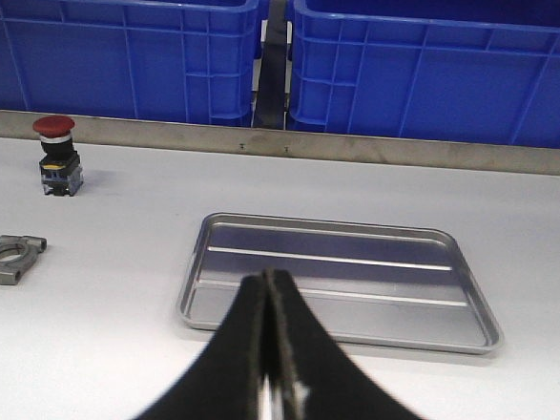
fingertip closer (the tray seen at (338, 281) or the clamp):
the tray
